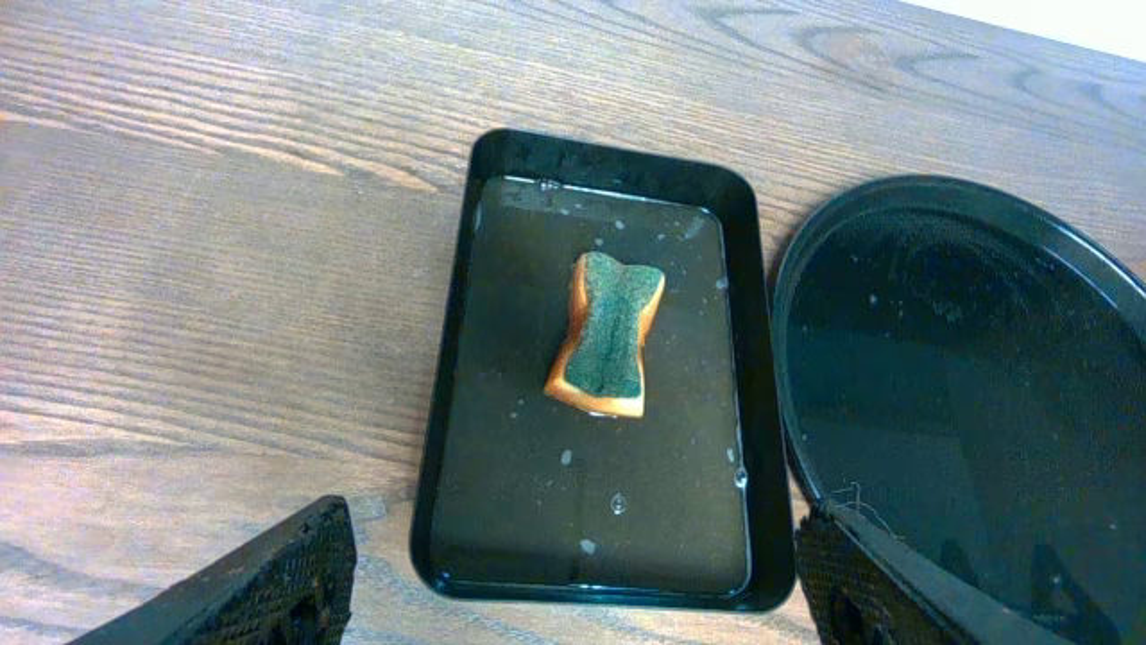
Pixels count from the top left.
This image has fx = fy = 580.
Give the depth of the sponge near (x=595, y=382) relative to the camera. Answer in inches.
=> 12.5in.
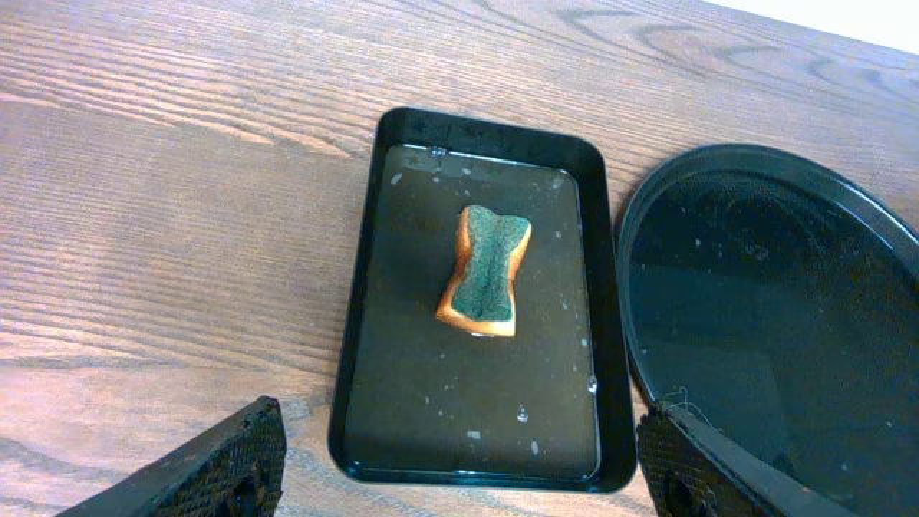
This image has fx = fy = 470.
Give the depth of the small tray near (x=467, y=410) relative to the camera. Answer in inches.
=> 12.3in.
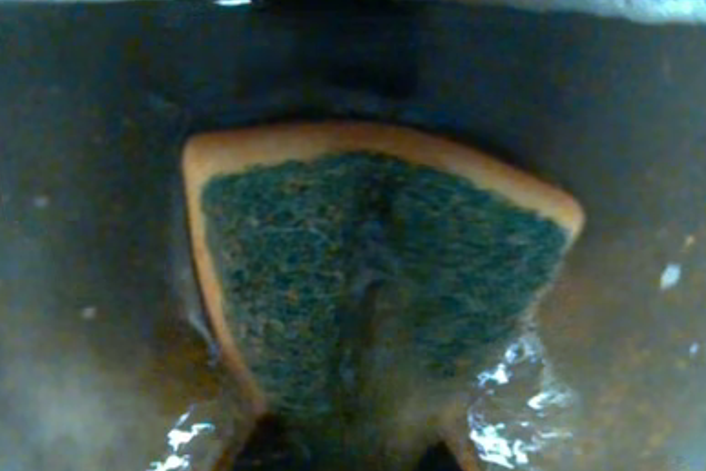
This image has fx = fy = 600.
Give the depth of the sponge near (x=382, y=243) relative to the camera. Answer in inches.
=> 3.2in.
